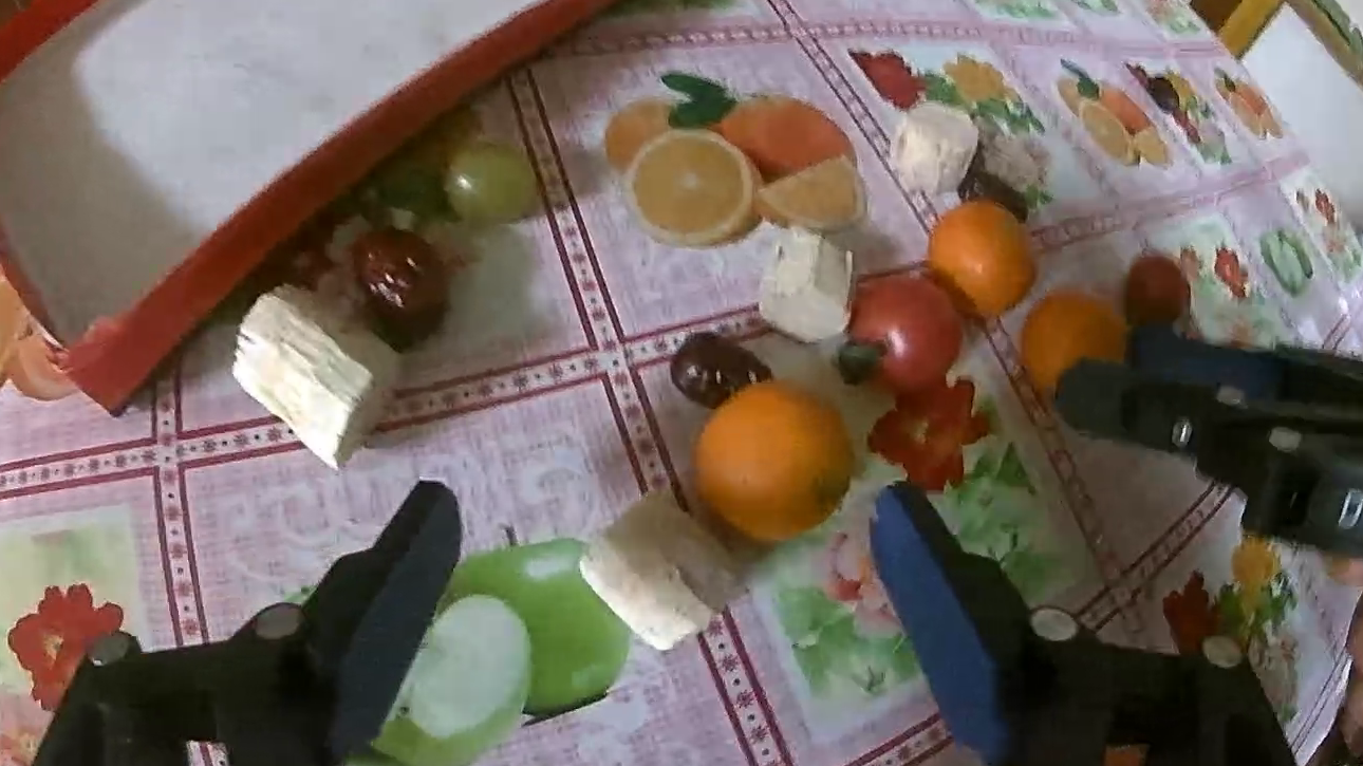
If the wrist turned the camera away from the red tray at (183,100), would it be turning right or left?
right

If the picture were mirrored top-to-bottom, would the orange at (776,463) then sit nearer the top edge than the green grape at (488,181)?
yes

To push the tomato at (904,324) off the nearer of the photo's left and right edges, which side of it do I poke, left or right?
left

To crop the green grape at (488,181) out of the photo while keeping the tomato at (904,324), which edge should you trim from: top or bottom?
top

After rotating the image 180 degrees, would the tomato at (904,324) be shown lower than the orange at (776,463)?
yes

